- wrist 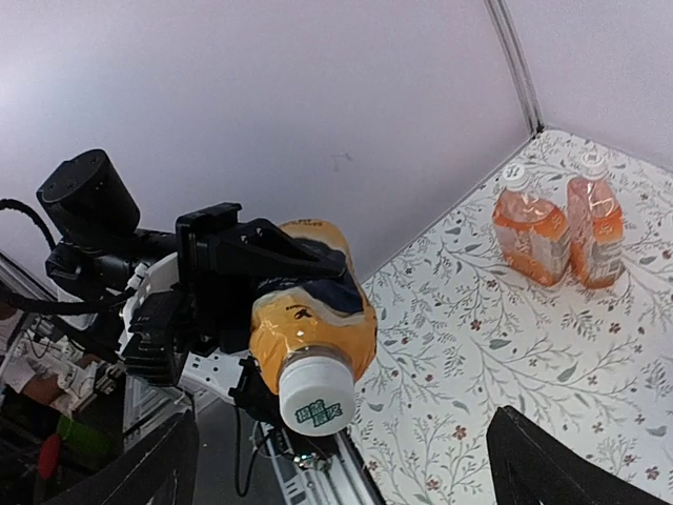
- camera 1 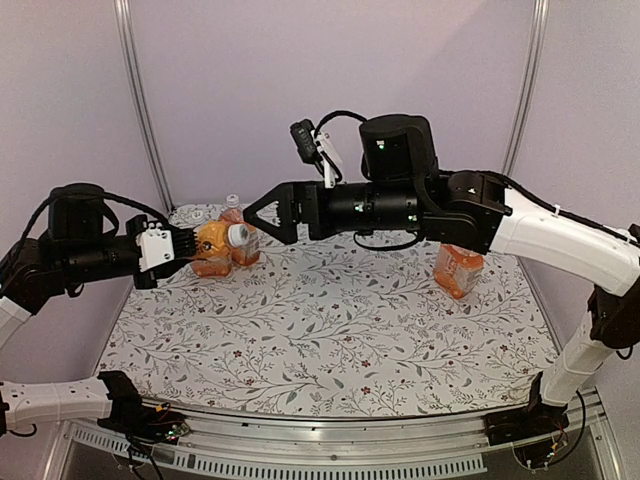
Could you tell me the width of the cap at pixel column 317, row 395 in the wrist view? 0.029 metres
